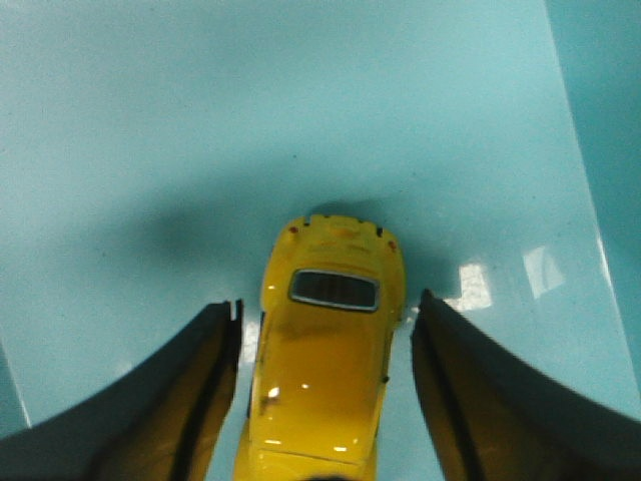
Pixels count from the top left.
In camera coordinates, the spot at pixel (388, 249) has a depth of 16.1 centimetres.
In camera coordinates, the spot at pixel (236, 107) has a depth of 17.7 centimetres.
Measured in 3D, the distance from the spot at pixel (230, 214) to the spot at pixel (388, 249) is 5.9 centimetres.
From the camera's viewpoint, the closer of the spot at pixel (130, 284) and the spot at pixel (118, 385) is the spot at pixel (118, 385).
